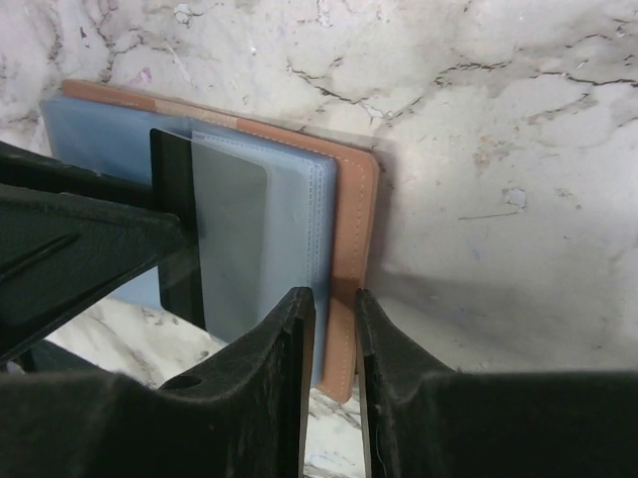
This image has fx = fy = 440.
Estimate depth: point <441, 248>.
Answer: 0.137 meters from the camera.
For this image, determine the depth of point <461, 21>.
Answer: It's roughly 0.110 meters from the lens.
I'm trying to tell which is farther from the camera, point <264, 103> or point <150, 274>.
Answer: I think point <150, 274>.
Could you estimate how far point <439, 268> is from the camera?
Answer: About 0.140 meters from the camera.
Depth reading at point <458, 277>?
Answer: Somewhere near 0.138 meters.
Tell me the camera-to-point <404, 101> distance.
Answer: It's about 0.126 meters away.
